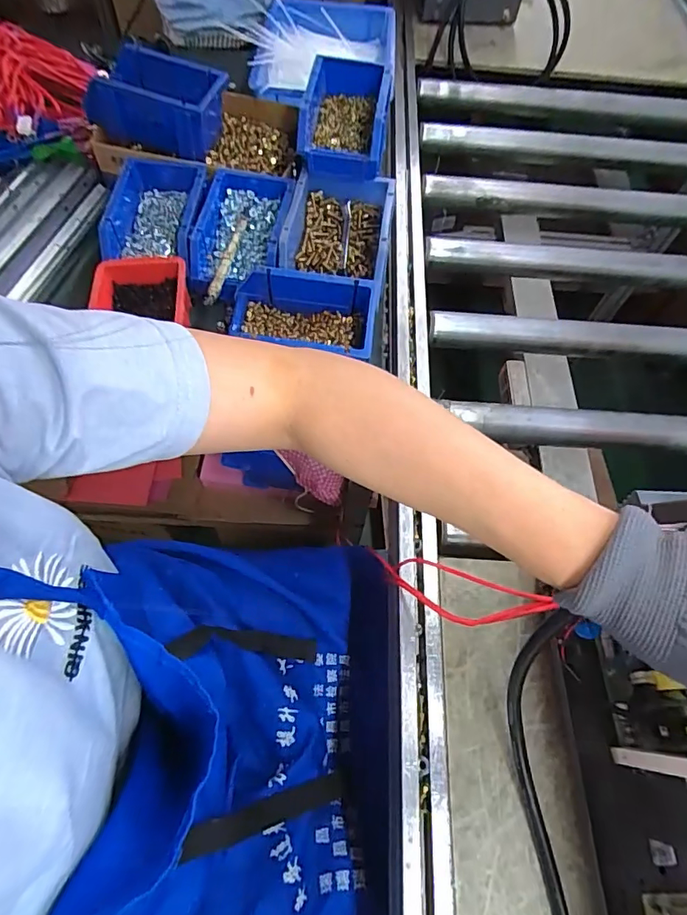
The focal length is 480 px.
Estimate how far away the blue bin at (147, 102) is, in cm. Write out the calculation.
Edge pixels: (89, 85), (221, 126)
Actual size ≈ 18.2 cm
Apparent size = √((221 − 89)² + (126 − 85)²) = 138 px
Depth = focal length × actual size / apparent size = 480 × 18.2 / 138 = 63.3 cm
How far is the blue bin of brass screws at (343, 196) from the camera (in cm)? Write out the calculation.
Edge pixels: (280, 230), (389, 245)
Actual size ≈ 13.4 cm
Apparent size = √((389 − 280)² + (245 − 230)²) = 110 px
Depth = focal length × actual size / apparent size = 480 × 13.4 / 110 = 58.5 cm
